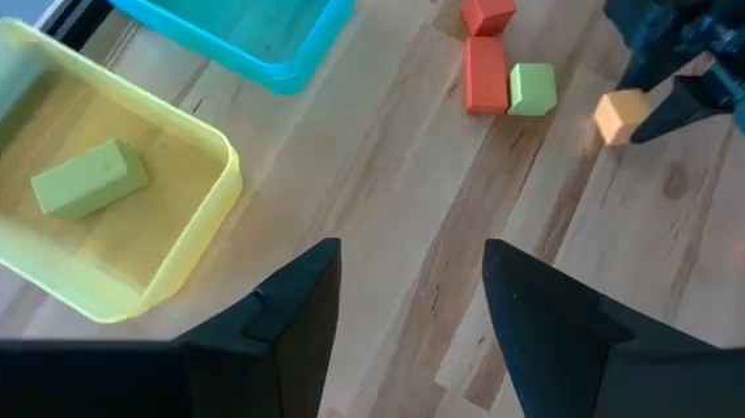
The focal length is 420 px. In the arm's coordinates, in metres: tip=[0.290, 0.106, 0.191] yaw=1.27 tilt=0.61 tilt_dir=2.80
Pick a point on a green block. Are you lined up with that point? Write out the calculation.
Green block: at (88, 182)
Where the gripper would land if it went straight down: (387, 284)
Offset right in the picture ~ -0.202 m
Offset up in the picture ~ 0.065 m
Picture right, in the arm's axes = (cos(yaw), sin(yaw)) = (cos(1.27), sin(1.27)) = (0.296, 0.955)
Picture up, in the arm's axes = (-sin(yaw), cos(yaw)) = (-0.955, 0.296)
Move = offset right * picture right + offset up * picture up = -0.202 * (0.296, 0.955) + 0.065 * (-0.955, 0.296) = (-0.122, -0.174) m
New position = tip + move = (0.290, 0.106) + (-0.122, -0.174) = (0.168, -0.068) m
Length of the move = sqrt((-0.122)**2 + (-0.174)**2) = 0.213 m
Lined up (within 0.02 m)? 0.213 >= 0.02, so no
